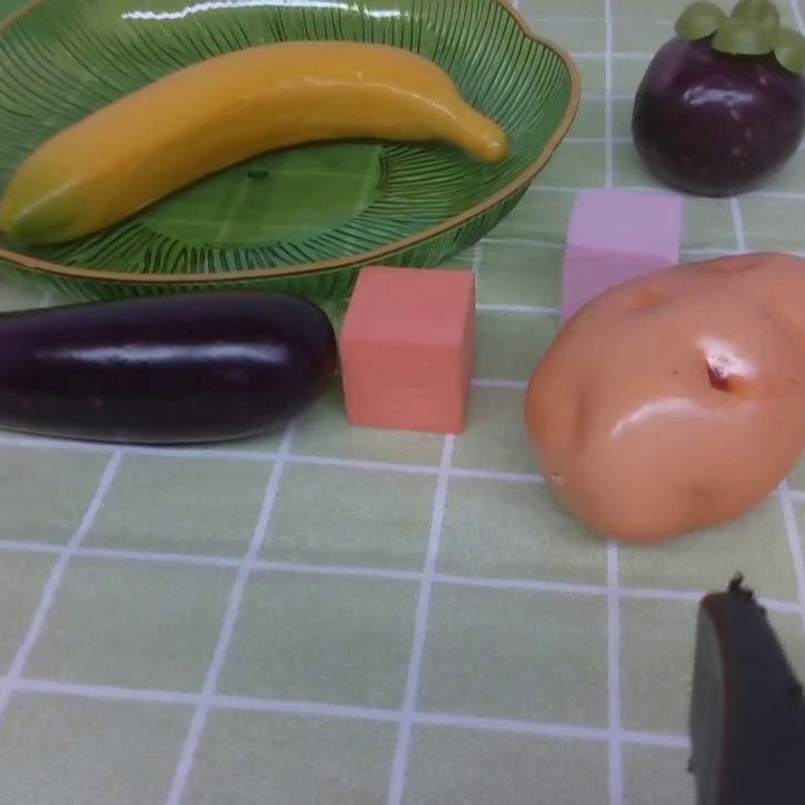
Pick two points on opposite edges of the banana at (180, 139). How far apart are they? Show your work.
Real span ≈ 15.7 cm
Endpoints: (15, 170), (456, 88)
Apparent span = √((456 − 15)² + (170 − 88)²) = 449 px
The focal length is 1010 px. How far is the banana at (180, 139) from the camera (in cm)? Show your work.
Distance = focal length × real span / apparent span = 1010 × 15.7 / 449 = 35.3 cm
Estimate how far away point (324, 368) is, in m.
0.273
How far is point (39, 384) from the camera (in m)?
0.271
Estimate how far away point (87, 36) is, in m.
0.411
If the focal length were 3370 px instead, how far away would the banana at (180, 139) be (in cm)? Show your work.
Distance = focal length × real span / apparent span = 3370 × 15.7 / 449 = 117.8 cm
